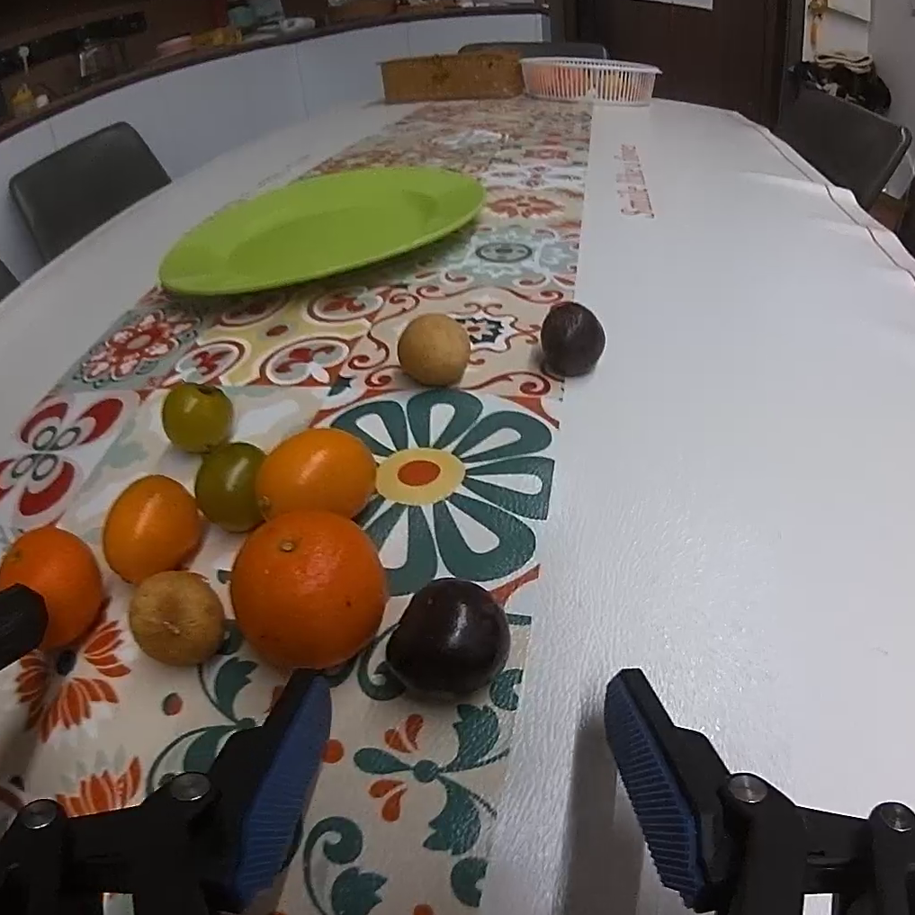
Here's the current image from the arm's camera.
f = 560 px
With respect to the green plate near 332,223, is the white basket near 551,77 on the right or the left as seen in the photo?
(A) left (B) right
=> (B) right
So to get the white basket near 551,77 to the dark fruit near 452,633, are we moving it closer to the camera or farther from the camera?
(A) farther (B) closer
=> (B) closer
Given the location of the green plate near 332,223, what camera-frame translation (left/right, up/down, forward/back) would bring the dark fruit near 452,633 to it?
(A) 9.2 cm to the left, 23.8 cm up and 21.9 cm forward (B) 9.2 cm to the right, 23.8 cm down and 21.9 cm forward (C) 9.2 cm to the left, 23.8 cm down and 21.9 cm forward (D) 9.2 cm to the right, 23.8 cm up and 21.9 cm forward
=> (A) 9.2 cm to the left, 23.8 cm up and 21.9 cm forward
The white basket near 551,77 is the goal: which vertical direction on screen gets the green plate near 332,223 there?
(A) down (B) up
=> (B) up
